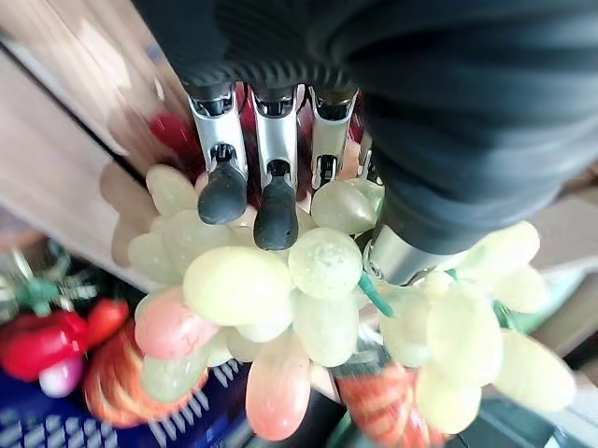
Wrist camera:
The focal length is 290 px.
farther from viewpoint the spot at (45,185) vs the spot at (173,64) = The spot at (45,185)
the spot at (251,392) distance from lens = 11.1 cm
the spot at (227,290) ↔ the spot at (56,46) distance = 16.0 cm
the spot at (244,202) camera distance = 10.2 cm
the spot at (251,392) to the spot at (173,64) dist = 11.0 cm
camera depth of the spot at (227,290) = 8.9 cm
the spot at (140,257) depth from viewpoint = 12.8 cm
